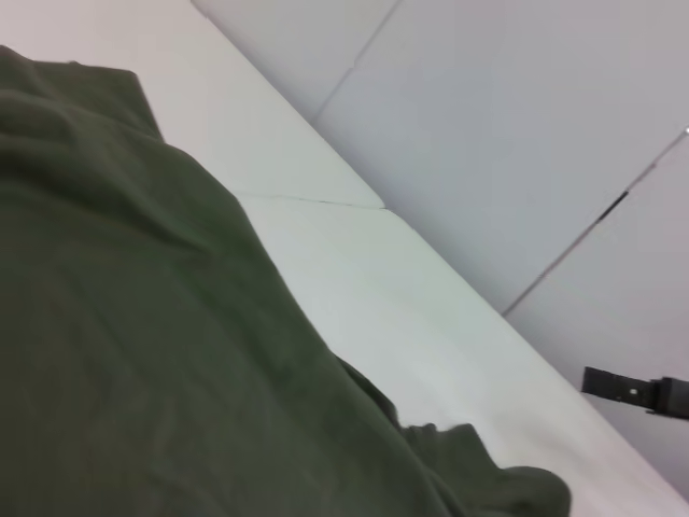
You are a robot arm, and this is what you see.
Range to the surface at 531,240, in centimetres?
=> 84.4
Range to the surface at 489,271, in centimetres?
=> 87.3
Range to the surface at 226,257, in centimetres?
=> 44.8
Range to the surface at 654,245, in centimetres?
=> 77.6
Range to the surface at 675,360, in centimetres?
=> 77.4
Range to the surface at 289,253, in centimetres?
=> 55.5
